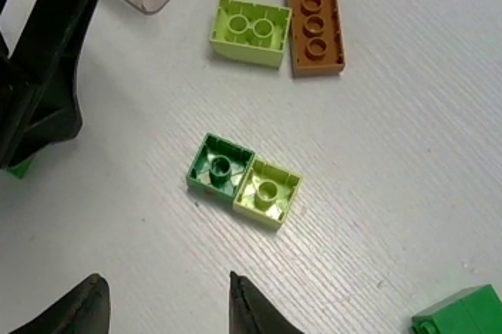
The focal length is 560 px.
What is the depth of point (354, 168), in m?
0.353
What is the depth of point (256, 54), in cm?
35.4
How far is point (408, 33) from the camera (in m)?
0.369
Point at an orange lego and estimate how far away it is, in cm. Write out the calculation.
Location: (319, 54)
Opposite edges: (292, 28), (340, 24)
Size in pixels = √((340 − 292)² + (28 − 24)²) = 48 px
Physical size ≈ 3.1 cm
Depth = focal length × physical size ÷ size in pixels = 560 × 3.1 ÷ 48 = 36.2 cm
